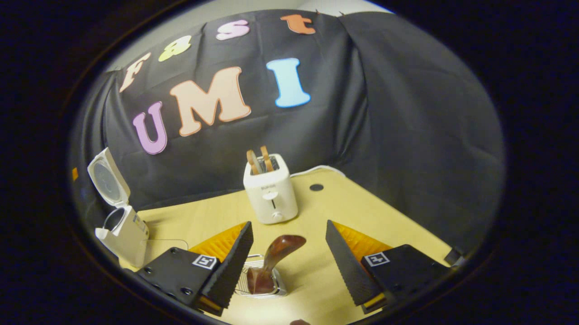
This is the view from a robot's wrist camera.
- farther target (the surface at (338, 157), the surface at (200, 114)): The surface at (338, 157)
- est. distance the surface at (338, 157) to the surface at (332, 157): 39 millimeters
- the surface at (379, 234) observed depth: 281 millimeters
- Euclidean the surface at (249, 60)–the surface at (379, 234): 901 millimeters
